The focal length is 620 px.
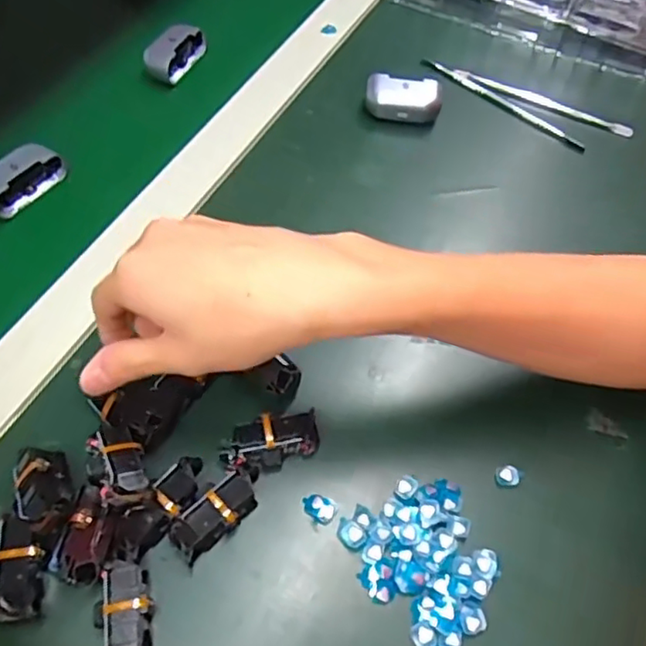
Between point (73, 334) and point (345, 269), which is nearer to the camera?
point (345, 269)

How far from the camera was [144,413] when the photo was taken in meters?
0.336

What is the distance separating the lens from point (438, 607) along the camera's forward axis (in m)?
0.299

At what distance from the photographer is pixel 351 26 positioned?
559 mm

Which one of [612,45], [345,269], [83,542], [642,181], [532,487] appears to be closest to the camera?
[345,269]

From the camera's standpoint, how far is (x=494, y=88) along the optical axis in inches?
20.41

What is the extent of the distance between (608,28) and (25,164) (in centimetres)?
49.8

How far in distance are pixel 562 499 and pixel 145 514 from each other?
0.763 ft

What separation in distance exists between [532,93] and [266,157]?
0.233m

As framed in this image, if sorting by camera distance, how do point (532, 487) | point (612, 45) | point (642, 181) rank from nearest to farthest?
1. point (532, 487)
2. point (642, 181)
3. point (612, 45)

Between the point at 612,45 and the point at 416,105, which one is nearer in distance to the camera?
the point at 416,105

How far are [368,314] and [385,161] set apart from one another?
0.244m

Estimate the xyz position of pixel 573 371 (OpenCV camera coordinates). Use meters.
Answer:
(0.131, 0.025, 0.321)

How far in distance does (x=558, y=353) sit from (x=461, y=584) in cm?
12.5

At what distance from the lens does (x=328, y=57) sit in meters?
0.542

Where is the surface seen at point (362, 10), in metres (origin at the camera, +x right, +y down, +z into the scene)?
(0.036, -0.292, 0.574)

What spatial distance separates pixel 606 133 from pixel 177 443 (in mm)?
416

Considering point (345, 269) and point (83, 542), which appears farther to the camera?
point (83, 542)

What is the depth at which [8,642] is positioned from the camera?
11.58 inches

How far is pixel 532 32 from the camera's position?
556 mm

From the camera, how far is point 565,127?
503 millimetres

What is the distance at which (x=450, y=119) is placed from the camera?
497 mm

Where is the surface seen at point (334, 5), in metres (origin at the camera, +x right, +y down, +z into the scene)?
(0.010, -0.291, 0.565)
